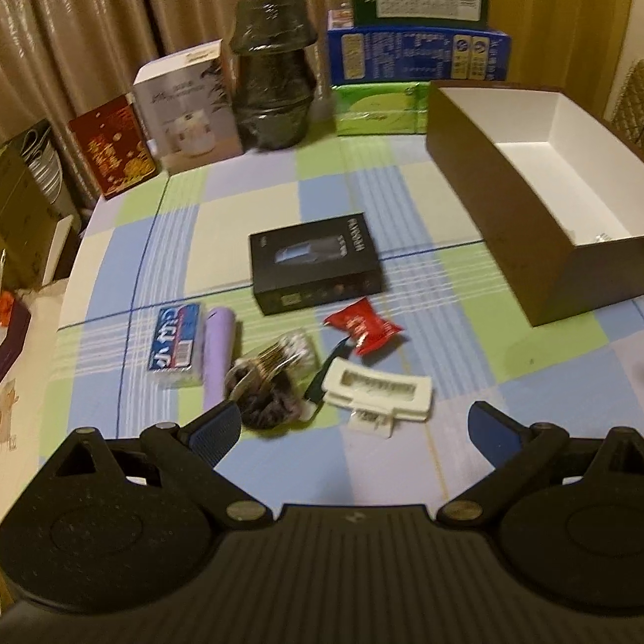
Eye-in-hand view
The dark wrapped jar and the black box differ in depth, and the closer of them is the black box.
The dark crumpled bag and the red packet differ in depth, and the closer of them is the dark crumpled bag.
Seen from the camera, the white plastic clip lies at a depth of 295 mm.
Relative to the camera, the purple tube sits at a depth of 320 mm.
